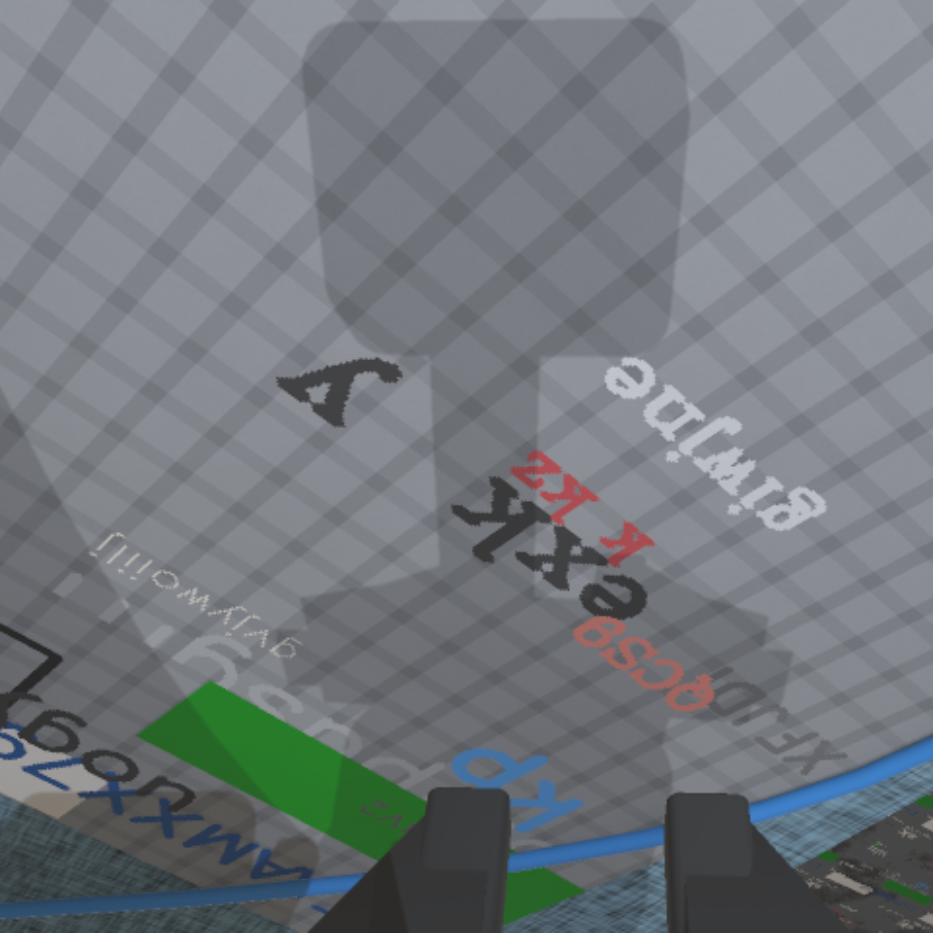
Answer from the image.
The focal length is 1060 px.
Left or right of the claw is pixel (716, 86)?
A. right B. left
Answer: A
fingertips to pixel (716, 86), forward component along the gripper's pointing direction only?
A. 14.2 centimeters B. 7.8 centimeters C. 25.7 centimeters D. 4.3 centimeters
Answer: B
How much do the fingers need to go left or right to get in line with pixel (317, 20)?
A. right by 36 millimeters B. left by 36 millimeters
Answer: B
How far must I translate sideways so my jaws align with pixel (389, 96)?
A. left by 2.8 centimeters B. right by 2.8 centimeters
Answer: A
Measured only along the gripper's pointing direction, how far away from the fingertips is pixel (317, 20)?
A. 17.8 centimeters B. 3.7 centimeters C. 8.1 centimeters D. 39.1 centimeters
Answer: C
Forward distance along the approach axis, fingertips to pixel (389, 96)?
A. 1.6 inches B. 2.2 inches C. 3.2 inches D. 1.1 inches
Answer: C
